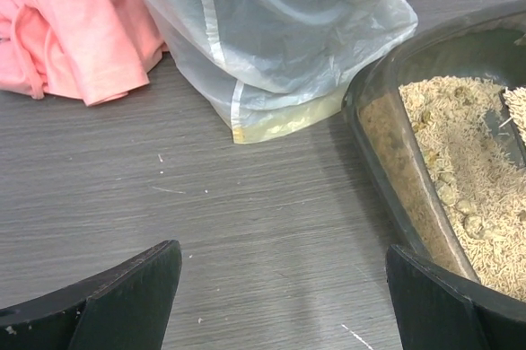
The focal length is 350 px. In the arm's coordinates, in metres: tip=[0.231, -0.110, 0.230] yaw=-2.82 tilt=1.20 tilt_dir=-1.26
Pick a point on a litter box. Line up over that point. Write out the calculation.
Litter box: at (513, 44)
Where the gripper would land: (274, 293)
Gap right in the picture ≈ 0.264 m
Gap up in the picture ≈ 0.273 m
Picture right, in the arm's axes = (cos(yaw), sin(yaw)) = (cos(-2.82), sin(-2.82)) = (-0.949, -0.316)
Picture up, in the arm's axes = (-sin(yaw), cos(yaw)) = (0.316, -0.949)
Move = gap right × picture right + gap up × picture up = 0.264 × (-0.949, -0.316) + 0.273 × (0.316, -0.949) = (-0.164, -0.343) m
Target = tip + move = (0.231, -0.110) + (-0.164, -0.343) = (0.067, -0.453) m
Length of the move = √((-0.164)² + (-0.343)²) = 0.380 m
Lined up to begin with (within 0.02 m)? 0.380 ≥ 0.02, so no
